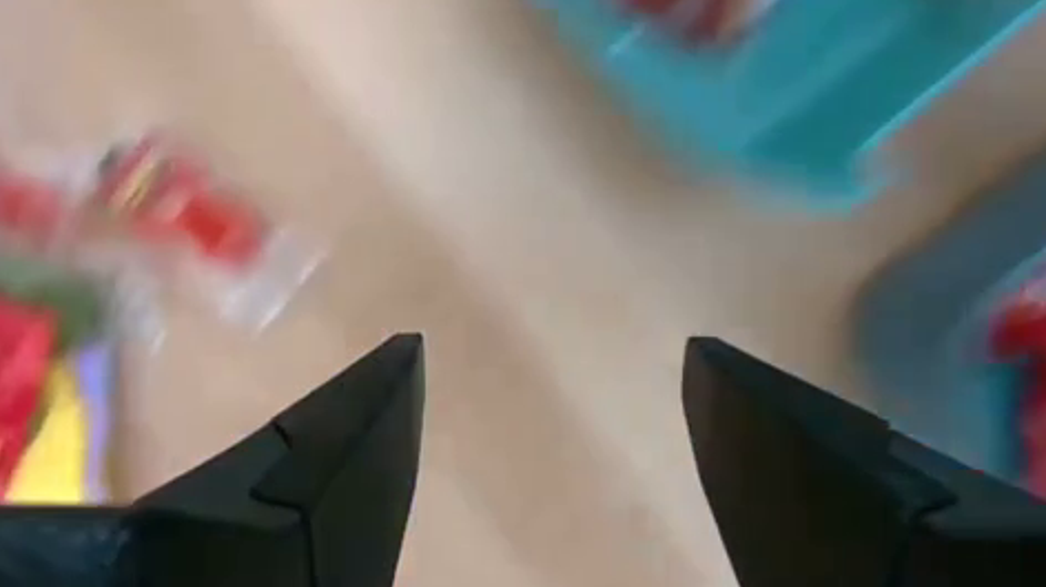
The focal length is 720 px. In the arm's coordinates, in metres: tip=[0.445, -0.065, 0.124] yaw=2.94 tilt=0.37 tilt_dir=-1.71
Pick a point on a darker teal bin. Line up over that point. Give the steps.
Darker teal bin: at (770, 109)
Spot straight below the gripper: (530, 294)
Error right in the image ~ 0.078 m
Error up in the image ~ 0.060 m
Image right, in the arm's axes = (cos(yaw), sin(yaw)) = (cos(2.94), sin(2.94)) = (-0.980, 0.200)
Image up, in the arm's axes = (-sin(yaw), cos(yaw)) = (-0.200, -0.980)
Move = error right * image right + error up * image up = 0.078 * (-0.980, 0.200) + 0.060 * (-0.200, -0.980) = (-0.088, -0.043) m
New position = tip + move = (0.445, -0.065) + (-0.088, -0.043) = (0.357, -0.108) m
Length of the move = sqrt((-0.088)**2 + (-0.043)**2) = 0.098 m
Lined up before the move (within 0.02 m)? 0.098 >= 0.02, so no
